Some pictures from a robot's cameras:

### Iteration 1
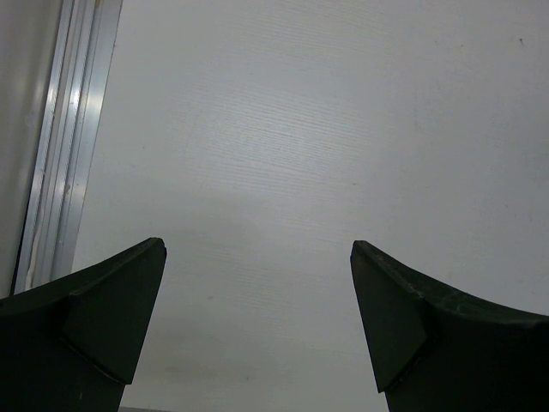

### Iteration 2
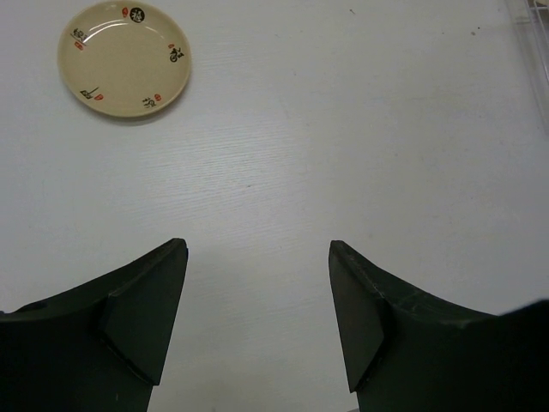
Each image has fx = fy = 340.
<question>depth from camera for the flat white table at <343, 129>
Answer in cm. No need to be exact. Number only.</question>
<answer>46</answer>
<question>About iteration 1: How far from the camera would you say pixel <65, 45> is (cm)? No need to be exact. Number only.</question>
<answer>37</answer>
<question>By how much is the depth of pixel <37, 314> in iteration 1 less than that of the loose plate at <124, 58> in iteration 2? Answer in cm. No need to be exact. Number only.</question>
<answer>34</answer>
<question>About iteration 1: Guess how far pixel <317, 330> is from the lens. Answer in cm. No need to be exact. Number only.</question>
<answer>40</answer>
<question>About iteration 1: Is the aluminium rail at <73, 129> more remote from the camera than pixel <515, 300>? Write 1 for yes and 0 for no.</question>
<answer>0</answer>
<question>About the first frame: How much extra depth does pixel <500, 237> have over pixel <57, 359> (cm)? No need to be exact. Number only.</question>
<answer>36</answer>
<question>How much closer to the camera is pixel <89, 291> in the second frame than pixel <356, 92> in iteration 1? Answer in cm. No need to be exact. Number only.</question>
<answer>32</answer>
